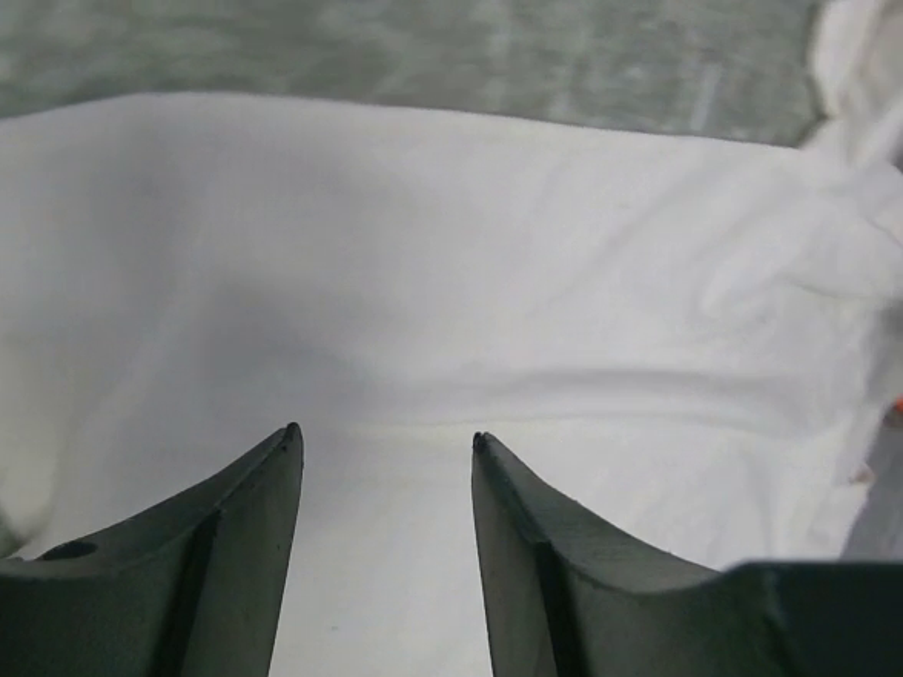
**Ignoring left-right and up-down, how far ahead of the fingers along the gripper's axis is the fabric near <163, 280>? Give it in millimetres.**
53 millimetres

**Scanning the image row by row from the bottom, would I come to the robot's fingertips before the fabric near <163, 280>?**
yes

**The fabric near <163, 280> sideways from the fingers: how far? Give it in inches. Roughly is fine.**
3 inches left

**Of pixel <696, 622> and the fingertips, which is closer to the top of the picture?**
the fingertips

